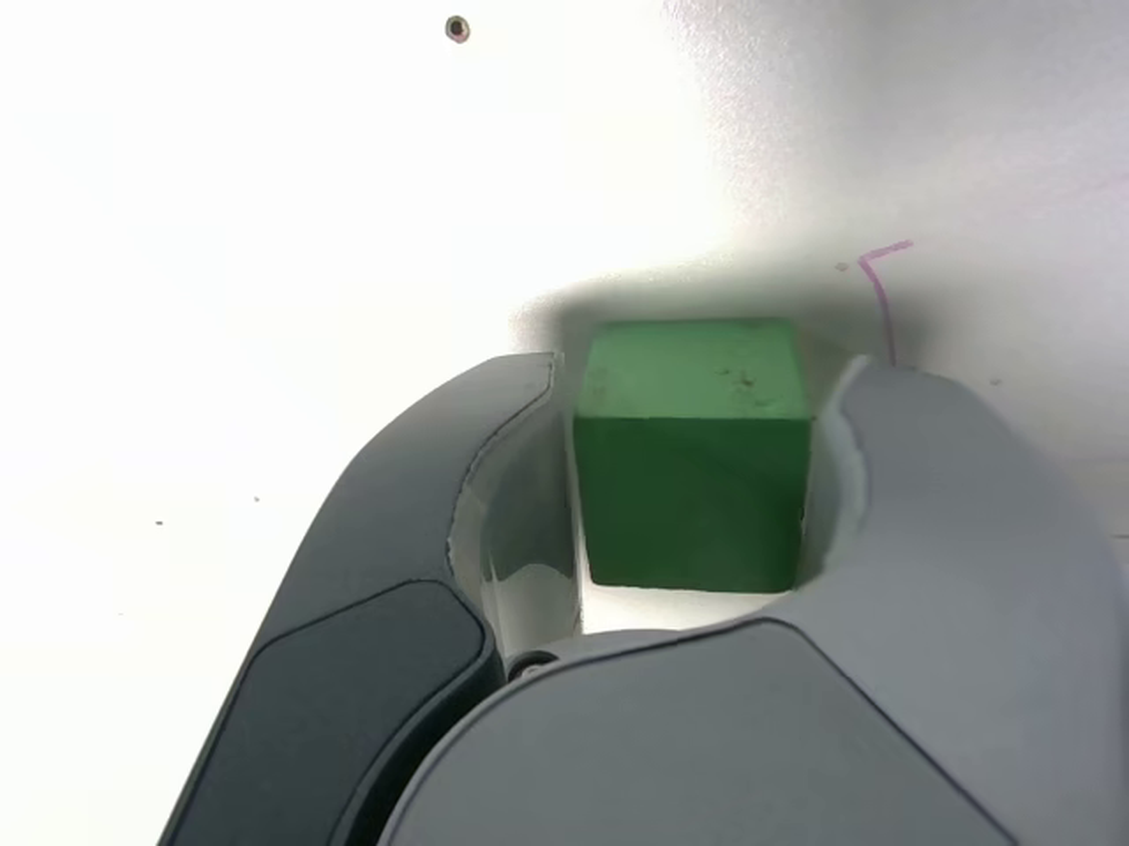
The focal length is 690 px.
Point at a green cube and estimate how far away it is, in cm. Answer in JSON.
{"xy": [692, 432], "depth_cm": 11.3}
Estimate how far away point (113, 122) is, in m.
0.145
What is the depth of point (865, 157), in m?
0.124
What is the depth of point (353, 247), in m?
0.151
